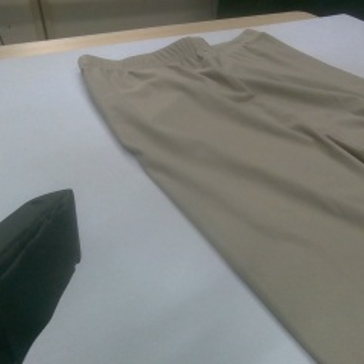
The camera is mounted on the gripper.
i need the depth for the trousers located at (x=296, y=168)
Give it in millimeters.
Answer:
263 mm
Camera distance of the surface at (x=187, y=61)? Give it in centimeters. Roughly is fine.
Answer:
40 cm
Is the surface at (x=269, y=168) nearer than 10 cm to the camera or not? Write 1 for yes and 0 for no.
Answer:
0
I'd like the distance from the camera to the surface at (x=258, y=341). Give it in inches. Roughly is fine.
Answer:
6 in
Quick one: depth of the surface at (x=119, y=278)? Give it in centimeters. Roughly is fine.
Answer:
18 cm
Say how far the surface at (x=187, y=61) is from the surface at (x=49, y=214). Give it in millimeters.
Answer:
361 mm
